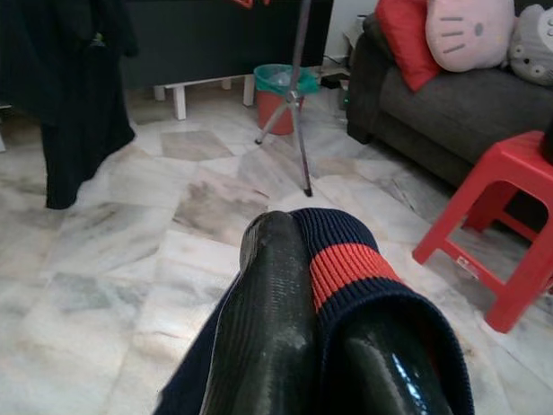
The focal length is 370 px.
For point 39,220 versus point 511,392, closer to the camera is point 511,392.
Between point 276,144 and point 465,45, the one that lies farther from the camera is point 276,144.
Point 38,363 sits 801 mm from the camera.
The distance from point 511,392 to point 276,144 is 1175 mm.
